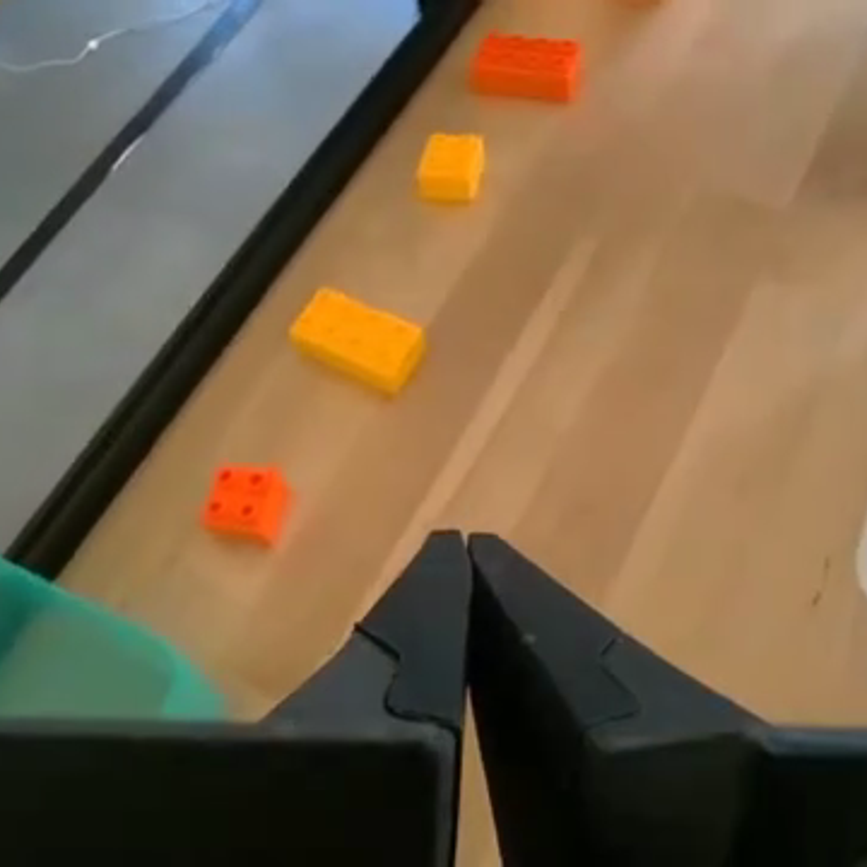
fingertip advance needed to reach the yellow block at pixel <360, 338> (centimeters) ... 30.1
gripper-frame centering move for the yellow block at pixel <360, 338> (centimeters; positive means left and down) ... 2.6, 3.2
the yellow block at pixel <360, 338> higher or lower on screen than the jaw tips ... higher
